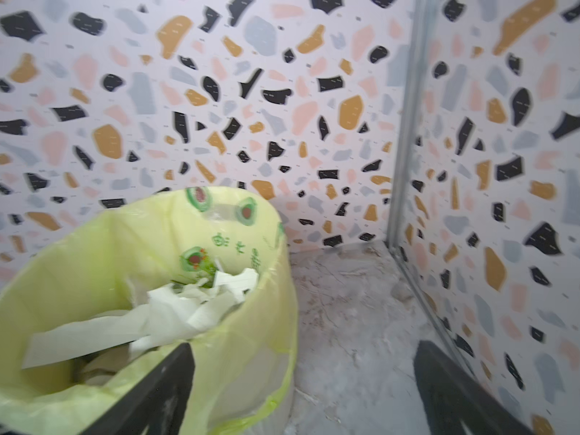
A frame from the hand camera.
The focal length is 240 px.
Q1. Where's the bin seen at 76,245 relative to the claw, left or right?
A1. left

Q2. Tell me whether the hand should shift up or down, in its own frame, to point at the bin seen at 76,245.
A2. down

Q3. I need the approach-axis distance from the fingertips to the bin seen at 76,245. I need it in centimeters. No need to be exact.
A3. about 17 centimeters

